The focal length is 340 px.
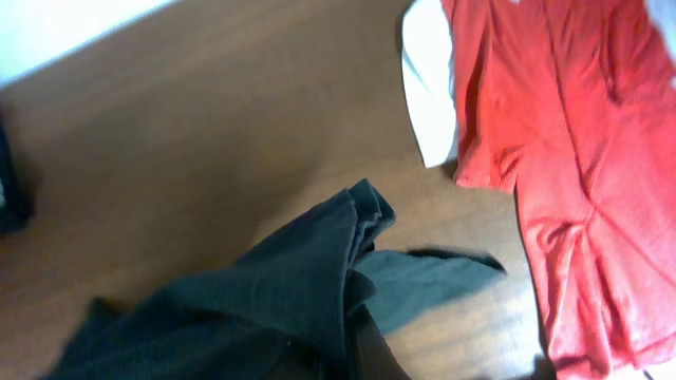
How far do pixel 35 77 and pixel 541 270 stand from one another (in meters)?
0.93

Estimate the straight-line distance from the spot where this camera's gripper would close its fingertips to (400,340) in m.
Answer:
0.40

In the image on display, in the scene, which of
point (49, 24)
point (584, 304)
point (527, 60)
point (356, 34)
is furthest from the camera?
point (49, 24)

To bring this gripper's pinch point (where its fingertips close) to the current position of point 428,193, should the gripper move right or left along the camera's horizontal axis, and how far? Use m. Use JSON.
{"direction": "right", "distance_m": 0.128}

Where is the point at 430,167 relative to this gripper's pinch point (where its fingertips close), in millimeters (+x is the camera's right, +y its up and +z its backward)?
(132, 65, -378)

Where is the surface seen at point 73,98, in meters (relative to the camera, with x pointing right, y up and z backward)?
(-0.488, 0.168, -0.633)

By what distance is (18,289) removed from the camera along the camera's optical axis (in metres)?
0.60

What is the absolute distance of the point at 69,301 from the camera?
57.0cm

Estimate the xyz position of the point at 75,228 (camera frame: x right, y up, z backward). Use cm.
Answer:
(-45.0, -6.9, -58.9)

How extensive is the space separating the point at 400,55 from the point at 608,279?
39.3 cm

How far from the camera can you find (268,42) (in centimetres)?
55.7

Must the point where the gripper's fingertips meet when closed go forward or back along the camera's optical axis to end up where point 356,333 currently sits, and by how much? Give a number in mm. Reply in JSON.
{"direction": "back", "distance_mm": 25}

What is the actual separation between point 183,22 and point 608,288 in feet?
2.46

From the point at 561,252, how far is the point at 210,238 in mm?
478

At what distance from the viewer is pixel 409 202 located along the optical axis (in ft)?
1.55

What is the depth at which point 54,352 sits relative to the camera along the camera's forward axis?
561 millimetres

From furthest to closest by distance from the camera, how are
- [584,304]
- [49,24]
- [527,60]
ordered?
[49,24], [527,60], [584,304]

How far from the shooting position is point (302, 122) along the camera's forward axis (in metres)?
0.52

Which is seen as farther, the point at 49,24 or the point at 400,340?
the point at 49,24

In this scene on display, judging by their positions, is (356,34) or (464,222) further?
(356,34)

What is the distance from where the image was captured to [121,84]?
24.11 inches

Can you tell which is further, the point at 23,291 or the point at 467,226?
the point at 23,291

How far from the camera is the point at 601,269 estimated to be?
40.6 centimetres

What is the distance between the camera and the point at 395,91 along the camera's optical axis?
49.9 cm

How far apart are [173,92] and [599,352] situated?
70.7cm

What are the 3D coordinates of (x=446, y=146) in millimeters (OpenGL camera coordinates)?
(152, 58, -469)

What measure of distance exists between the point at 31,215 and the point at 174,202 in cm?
29.9
